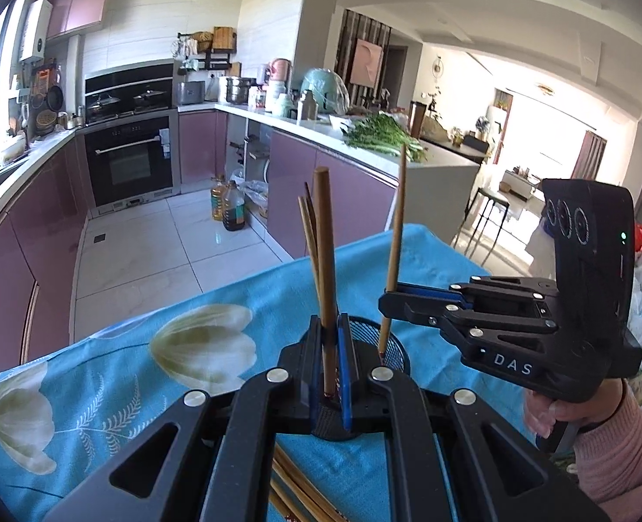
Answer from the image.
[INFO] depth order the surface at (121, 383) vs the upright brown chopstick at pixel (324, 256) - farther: The surface at (121, 383).
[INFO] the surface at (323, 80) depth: 1.351 m.
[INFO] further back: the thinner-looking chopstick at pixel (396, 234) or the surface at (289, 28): The surface at (289, 28).
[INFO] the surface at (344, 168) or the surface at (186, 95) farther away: The surface at (186, 95).
